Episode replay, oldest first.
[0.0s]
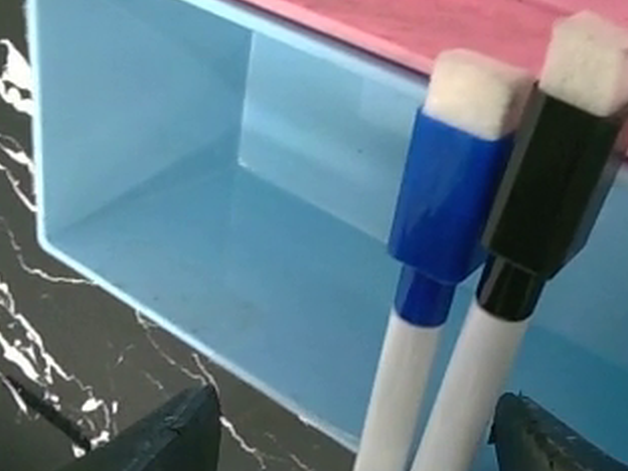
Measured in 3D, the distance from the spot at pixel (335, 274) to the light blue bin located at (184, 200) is 0.05m.
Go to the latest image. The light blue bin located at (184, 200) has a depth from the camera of 0.22m.
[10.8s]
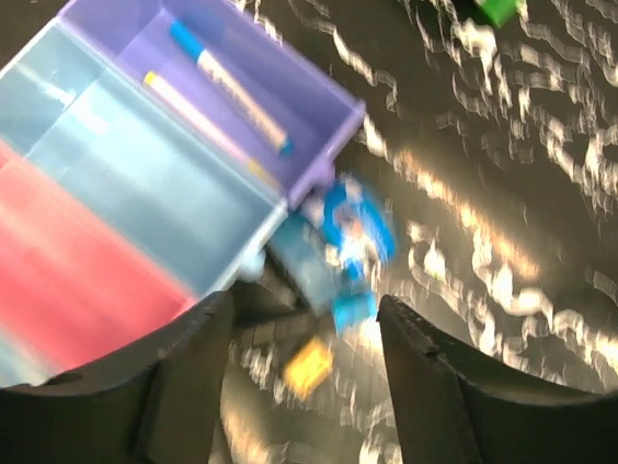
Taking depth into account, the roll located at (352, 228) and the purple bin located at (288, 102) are 0.11m apart.
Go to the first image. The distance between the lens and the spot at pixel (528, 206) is 0.10m.
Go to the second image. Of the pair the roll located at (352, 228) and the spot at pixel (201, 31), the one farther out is the spot at pixel (201, 31).
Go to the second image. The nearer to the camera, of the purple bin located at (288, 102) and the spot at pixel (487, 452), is the spot at pixel (487, 452).
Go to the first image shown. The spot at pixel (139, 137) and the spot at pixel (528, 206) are 0.13m apart.
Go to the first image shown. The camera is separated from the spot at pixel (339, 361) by 0.17m.
